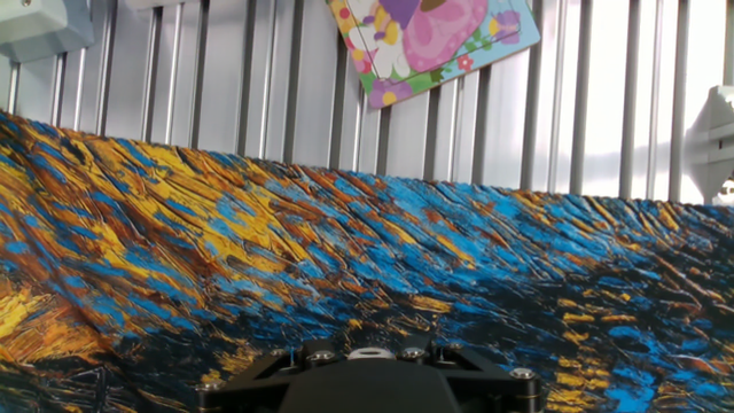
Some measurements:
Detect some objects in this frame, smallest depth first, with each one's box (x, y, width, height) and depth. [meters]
colorful floral puzzle board: [327, 0, 213, 108]; 0.431 m
colorful painted cloth: [0, 115, 734, 297]; 0.439 m

